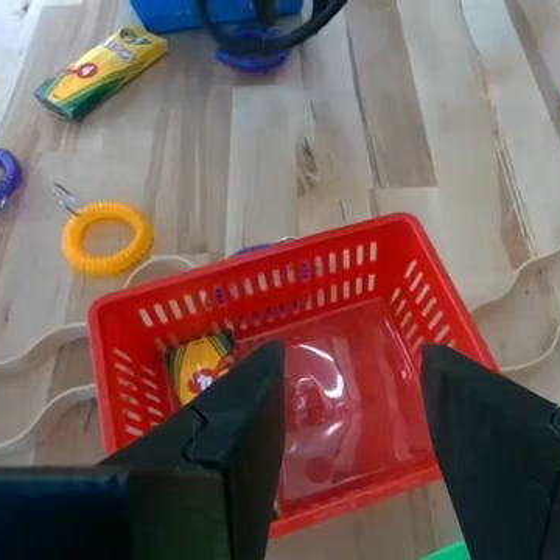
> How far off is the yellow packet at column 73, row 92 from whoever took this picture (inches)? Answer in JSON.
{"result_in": 13.6}
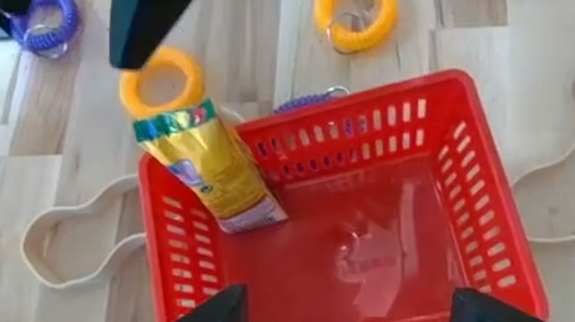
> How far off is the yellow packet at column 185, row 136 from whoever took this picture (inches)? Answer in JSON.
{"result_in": 7.5}
